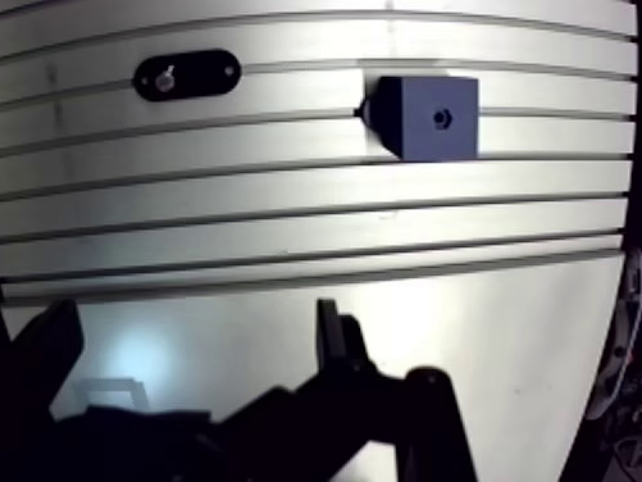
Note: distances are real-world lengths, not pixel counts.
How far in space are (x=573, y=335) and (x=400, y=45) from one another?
0.440 m

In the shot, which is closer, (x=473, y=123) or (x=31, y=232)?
(x=473, y=123)

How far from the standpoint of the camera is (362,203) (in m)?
0.518

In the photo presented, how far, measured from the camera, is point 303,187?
501 millimetres

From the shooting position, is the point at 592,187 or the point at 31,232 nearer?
the point at 31,232

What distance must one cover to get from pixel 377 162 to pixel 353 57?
4.44 inches

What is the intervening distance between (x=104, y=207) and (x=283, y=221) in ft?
0.627

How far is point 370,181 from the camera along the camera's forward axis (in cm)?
50.7

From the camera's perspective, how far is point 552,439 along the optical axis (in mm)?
671

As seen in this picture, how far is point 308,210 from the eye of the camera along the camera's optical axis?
1.691 ft

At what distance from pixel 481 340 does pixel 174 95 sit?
45.1cm

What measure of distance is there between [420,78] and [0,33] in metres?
0.425

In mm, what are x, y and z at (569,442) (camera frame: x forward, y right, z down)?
(683, 415, 325)

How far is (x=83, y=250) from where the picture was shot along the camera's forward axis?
1.618 ft

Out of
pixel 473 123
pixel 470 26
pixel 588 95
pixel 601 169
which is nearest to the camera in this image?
pixel 473 123

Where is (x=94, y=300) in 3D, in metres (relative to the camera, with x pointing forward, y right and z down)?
(0.502, -0.251, 0.066)

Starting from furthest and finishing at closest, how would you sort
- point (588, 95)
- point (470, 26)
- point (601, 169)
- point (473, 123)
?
1. point (601, 169)
2. point (588, 95)
3. point (470, 26)
4. point (473, 123)

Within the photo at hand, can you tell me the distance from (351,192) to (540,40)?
0.276m

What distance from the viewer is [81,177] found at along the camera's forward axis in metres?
0.465

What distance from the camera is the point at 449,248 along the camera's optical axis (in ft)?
1.800

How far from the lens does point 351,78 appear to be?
1.535ft

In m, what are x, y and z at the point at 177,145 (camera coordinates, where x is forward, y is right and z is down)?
(0.469, -0.142, -0.096)

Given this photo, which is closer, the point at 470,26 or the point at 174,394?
the point at 470,26
